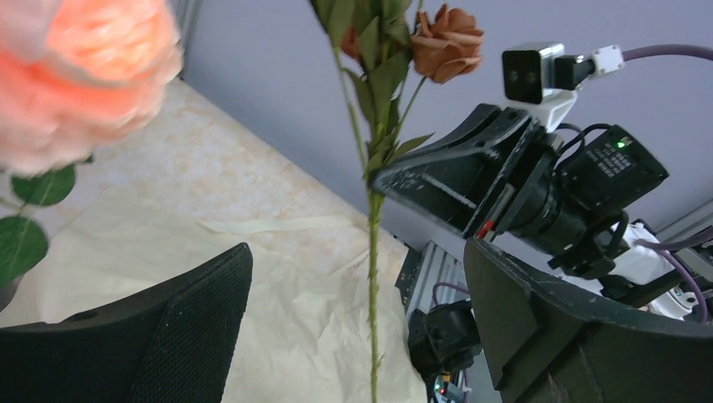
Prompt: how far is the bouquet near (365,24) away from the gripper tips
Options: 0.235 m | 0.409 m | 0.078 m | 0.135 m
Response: 0.135 m

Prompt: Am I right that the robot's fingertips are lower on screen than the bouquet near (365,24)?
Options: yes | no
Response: yes

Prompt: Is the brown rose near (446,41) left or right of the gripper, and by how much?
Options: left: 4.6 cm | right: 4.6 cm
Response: right: 4.6 cm

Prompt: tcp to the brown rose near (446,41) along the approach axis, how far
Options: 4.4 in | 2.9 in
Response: 4.4 in

